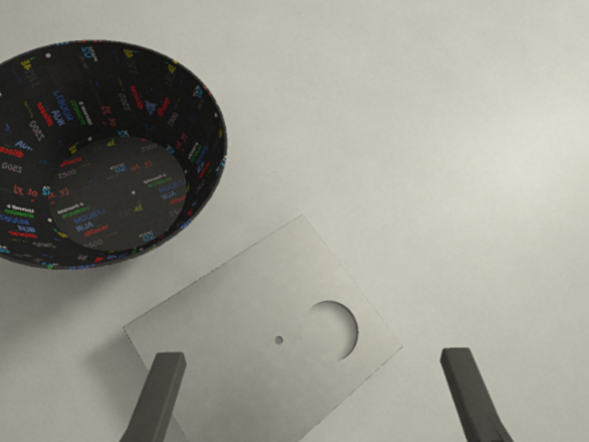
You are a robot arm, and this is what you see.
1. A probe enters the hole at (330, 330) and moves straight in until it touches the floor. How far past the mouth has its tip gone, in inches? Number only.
0.2
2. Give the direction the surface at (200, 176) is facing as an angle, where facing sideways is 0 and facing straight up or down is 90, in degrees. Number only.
25
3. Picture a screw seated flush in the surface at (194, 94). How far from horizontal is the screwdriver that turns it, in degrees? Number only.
20
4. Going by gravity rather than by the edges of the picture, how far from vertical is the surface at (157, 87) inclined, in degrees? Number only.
23
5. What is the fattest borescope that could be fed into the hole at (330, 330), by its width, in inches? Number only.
1.4
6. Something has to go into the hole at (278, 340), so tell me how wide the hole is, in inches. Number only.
0.2
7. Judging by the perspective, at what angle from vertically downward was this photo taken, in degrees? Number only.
23
